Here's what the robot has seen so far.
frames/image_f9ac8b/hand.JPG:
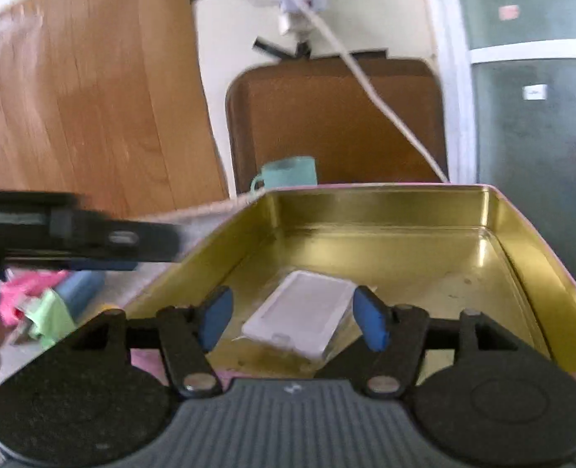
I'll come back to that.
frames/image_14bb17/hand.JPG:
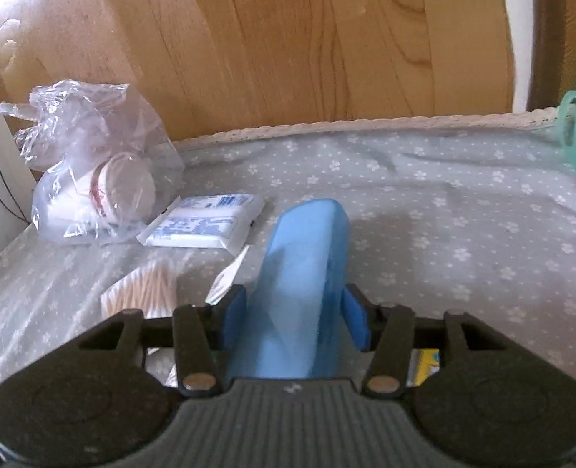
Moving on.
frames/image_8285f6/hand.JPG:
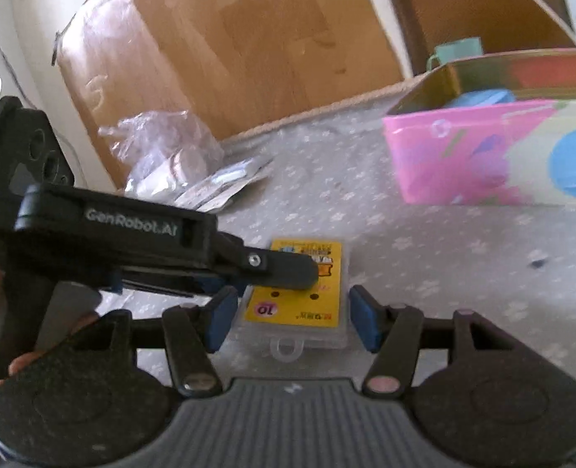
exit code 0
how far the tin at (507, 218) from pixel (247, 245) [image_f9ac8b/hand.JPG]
Roughly 29.9 cm.
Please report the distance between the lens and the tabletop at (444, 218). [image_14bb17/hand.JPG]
It's 22.2 cm away.
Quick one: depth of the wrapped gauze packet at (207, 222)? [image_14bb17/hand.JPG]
It's about 26.6 cm away.
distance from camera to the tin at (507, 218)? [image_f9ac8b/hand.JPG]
The depth is 27.8 cm.
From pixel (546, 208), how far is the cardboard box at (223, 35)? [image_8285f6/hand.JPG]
roughly 55.6 cm
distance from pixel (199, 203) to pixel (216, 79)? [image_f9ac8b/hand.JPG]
About 20.6 cm apart.
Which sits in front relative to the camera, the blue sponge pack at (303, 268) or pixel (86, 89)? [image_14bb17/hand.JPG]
The blue sponge pack at (303, 268).
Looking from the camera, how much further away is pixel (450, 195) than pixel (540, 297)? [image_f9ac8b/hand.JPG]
16.7 cm farther.
